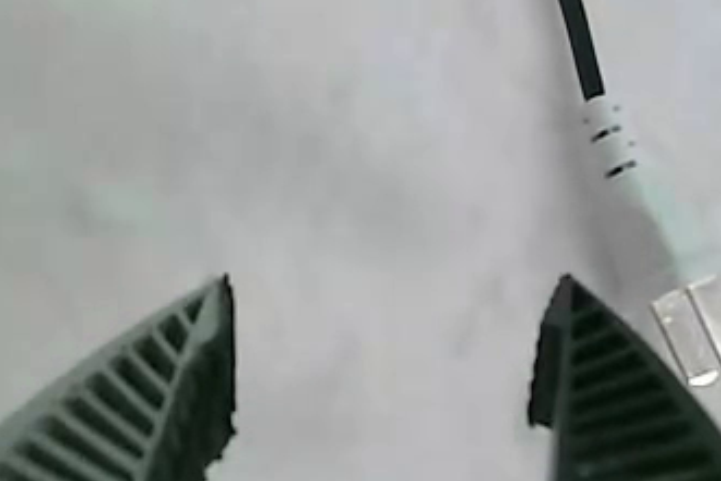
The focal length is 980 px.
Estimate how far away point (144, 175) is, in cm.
18.6
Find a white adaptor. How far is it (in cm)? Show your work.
Pixel: (663, 253)
Endpoints: (597, 99), (711, 381)
Span in the image = √((711 - 597)² + (381 - 99)²) = 304 px
Actual span ≈ 5.3 cm
Depth = focal length × actual span / span in the image = 980 × 5.3 / 304 = 17.1 cm
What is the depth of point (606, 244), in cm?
18.3
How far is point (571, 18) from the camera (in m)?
0.186
